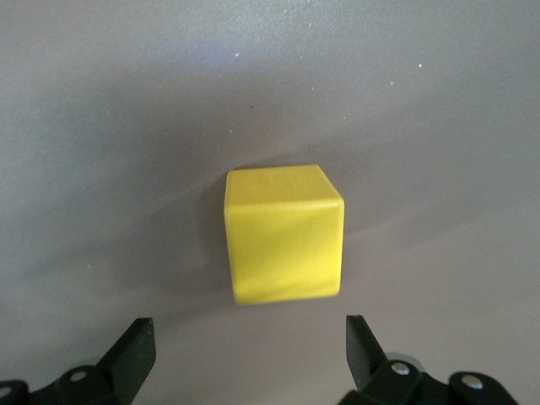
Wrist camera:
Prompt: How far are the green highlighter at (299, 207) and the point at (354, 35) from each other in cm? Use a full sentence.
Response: I can't tell, because I don't see any green highlighter.

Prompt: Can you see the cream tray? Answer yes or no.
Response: no

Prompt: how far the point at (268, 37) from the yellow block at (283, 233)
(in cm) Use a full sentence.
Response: distance from the point at (268, 37) to the yellow block at (283, 233) is roughly 9.3 centimeters

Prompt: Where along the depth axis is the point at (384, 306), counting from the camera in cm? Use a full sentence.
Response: The image puts the point at (384, 306) at a depth of 23.0 centimeters.

